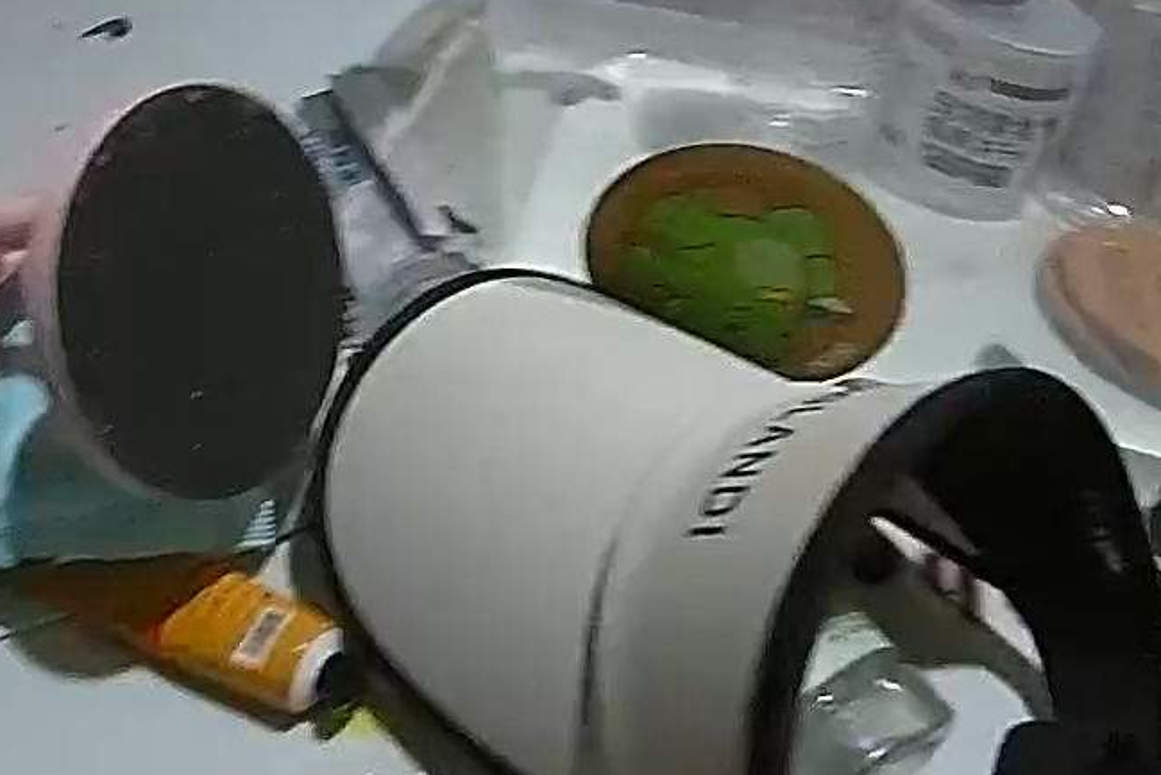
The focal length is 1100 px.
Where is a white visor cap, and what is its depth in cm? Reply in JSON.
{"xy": [585, 521], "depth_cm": 23.4}
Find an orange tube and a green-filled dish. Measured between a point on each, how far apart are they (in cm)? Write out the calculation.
Orange tube: at (247, 638), depth ≈ 26.4 cm
Green-filled dish: at (741, 255), depth ≈ 30.7 cm
Gap across the image ≈ 16.7 cm
Depth gap = 30.7 − 26.4 = 4.3 cm
Straight-line distance = √(gap across the image² + depth gap²) = √(16.7² + 4.3²) = 17.2 cm
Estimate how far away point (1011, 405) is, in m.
0.221
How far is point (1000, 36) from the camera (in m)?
0.244
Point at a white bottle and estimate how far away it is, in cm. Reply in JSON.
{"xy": [997, 56], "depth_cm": 25.1}
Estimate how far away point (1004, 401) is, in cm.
21.7
